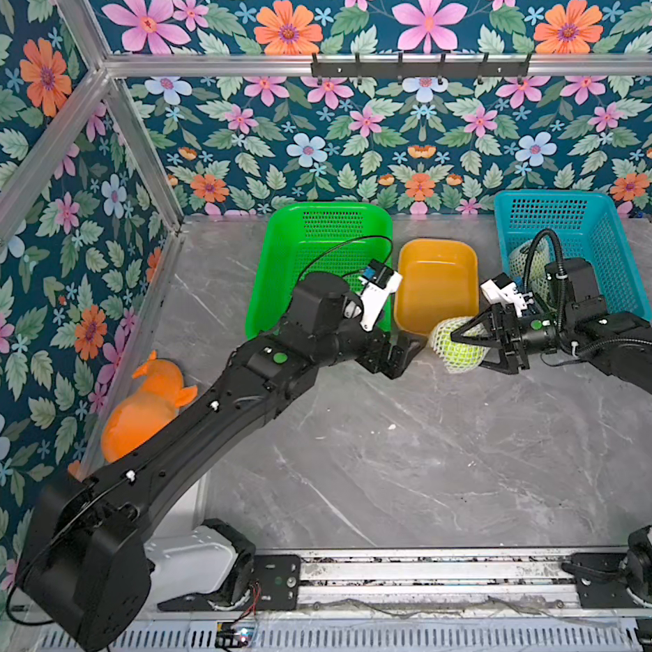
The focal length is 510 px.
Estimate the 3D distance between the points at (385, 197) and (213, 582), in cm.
83.9
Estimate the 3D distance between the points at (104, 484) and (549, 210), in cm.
99.2
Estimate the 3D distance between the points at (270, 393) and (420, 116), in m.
0.708
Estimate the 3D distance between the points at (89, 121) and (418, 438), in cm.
83.2
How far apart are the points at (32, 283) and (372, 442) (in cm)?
60.9
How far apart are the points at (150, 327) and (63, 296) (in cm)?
20.8
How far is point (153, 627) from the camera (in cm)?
72.4
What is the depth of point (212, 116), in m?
1.047
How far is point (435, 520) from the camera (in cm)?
81.3
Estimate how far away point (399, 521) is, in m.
0.812
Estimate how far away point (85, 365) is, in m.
0.936
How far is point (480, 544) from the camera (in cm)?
79.8
